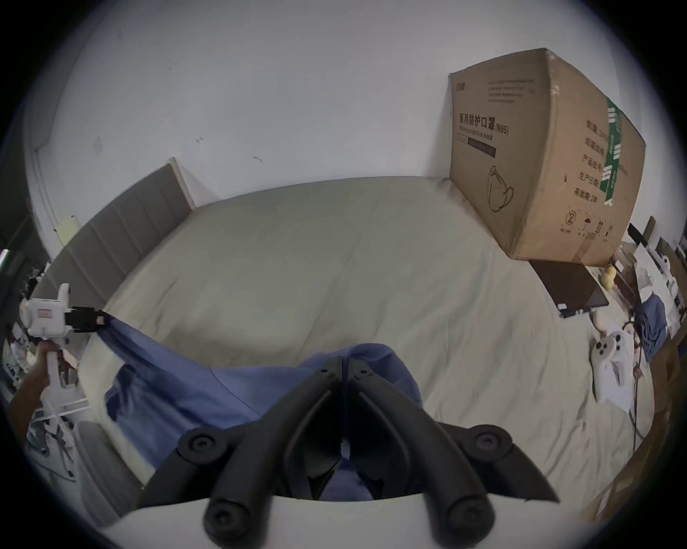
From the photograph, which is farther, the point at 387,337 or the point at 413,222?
the point at 413,222

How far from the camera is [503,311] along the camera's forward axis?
0.965ft

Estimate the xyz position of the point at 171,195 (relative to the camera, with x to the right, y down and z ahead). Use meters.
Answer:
(-1.016, -0.473, 0.863)

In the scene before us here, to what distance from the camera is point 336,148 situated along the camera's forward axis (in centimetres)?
80.2

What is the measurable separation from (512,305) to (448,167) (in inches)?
29.89

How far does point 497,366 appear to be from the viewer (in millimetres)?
231

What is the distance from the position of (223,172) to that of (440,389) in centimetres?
128.1

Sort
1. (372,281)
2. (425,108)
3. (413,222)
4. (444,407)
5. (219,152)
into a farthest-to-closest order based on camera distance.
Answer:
(219,152) > (425,108) > (413,222) > (372,281) > (444,407)

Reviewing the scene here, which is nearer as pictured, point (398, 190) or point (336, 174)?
point (398, 190)

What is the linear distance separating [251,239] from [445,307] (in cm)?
55.1

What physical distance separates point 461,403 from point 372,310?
0.207m

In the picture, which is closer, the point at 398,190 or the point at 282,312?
the point at 282,312

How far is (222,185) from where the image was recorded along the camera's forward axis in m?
0.973

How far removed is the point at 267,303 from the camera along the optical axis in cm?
38.4

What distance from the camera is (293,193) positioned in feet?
2.679

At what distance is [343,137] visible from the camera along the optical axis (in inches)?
30.04

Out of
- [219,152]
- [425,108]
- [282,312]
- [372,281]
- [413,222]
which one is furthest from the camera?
[219,152]

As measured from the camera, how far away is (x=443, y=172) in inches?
31.61

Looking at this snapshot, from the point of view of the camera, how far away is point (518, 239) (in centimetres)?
35.6

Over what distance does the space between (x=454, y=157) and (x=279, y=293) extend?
0.870m

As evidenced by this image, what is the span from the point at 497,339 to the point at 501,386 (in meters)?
0.082

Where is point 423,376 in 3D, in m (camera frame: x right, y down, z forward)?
(0.112, 0.142, 0.250)

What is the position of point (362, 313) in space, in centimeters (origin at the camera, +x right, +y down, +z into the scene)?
(3.3, 6.5, 34.3)
